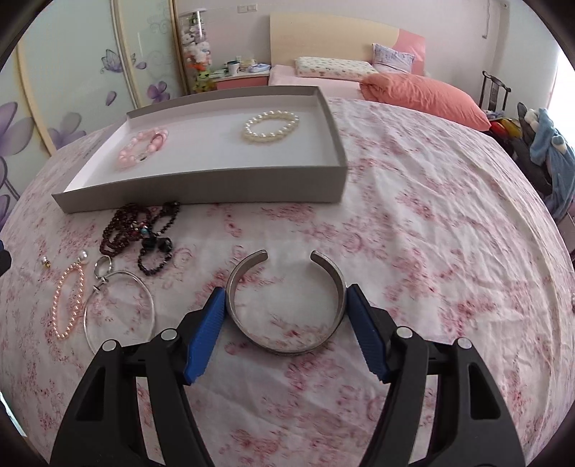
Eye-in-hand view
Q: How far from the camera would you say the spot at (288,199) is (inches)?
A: 6.4 inches
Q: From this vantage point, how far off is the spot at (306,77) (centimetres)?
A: 132.2 centimetres
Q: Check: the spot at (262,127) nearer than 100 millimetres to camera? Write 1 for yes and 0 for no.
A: 0
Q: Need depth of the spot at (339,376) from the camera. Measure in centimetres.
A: 9.5 centimetres
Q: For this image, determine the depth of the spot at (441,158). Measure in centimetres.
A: 21.5 centimetres
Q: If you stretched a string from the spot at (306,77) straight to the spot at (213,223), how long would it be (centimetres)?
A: 163.0 centimetres
